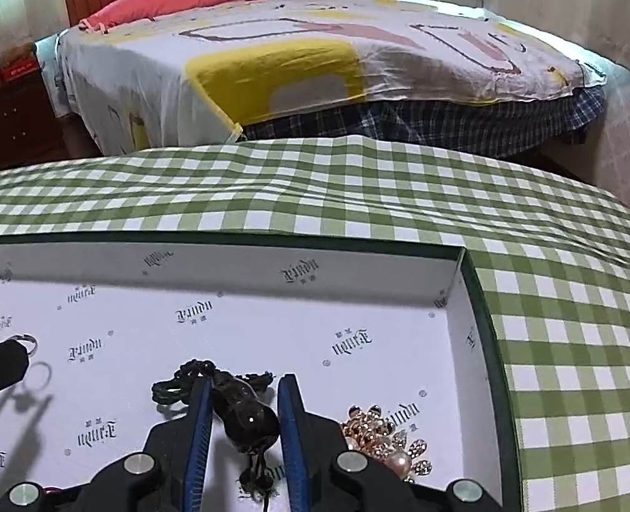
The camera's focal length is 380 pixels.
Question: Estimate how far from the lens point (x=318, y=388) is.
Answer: 15.1 centimetres.

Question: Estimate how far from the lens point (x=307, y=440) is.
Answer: 8.2 centimetres.

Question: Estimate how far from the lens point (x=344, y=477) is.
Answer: 6.9 centimetres.

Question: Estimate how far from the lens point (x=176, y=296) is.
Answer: 18.7 centimetres.

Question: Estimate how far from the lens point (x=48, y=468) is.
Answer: 11.1 centimetres.

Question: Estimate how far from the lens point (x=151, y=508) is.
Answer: 5.7 centimetres.

